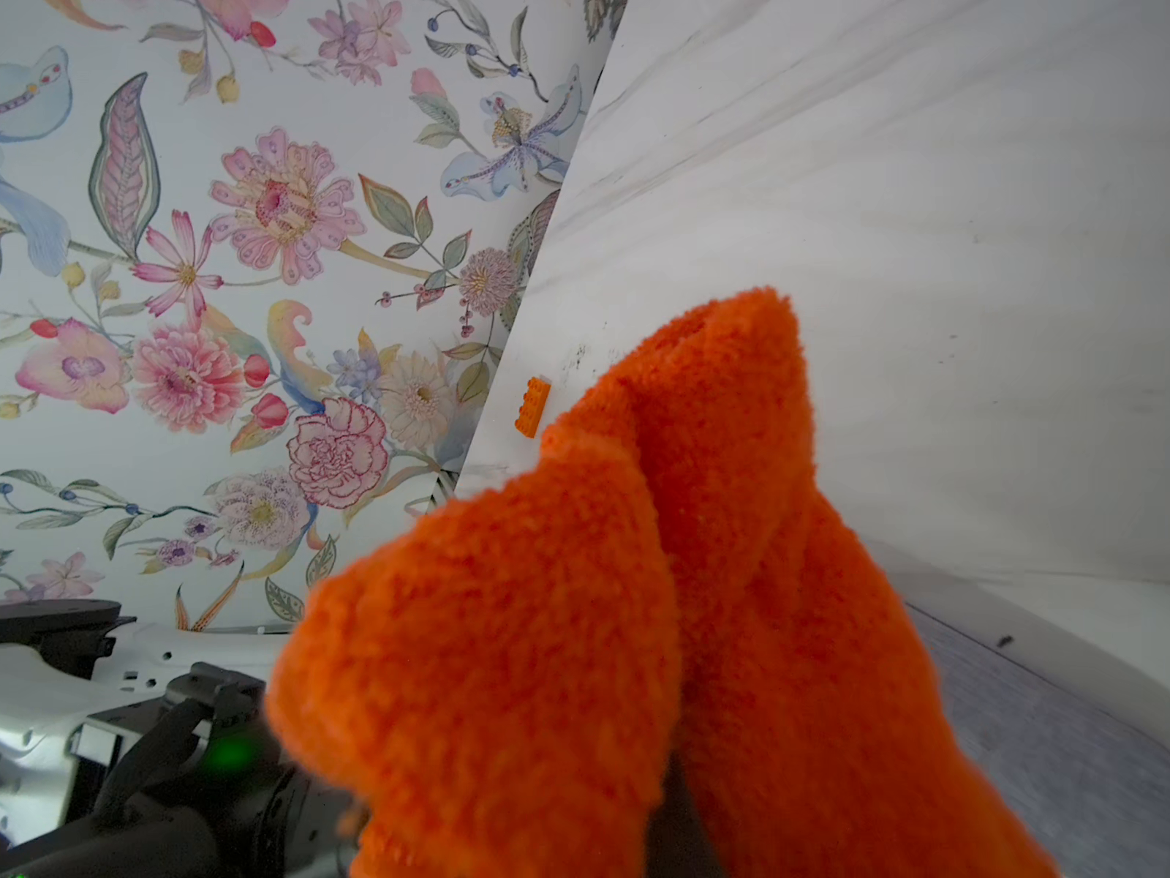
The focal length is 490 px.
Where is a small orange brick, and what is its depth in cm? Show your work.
Location: (537, 391)
Opposite edges: (523, 434), (541, 379)
Apparent size = sqrt((541 - 523)^2 + (434 - 379)^2) = 58 px
Actual size ≈ 6.7 cm
Distance = focal length * actual size / apparent size = 490 * 6.7 / 58 = 56.6 cm
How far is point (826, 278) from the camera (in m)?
0.337
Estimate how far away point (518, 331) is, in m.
0.666
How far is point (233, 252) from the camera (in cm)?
55.6
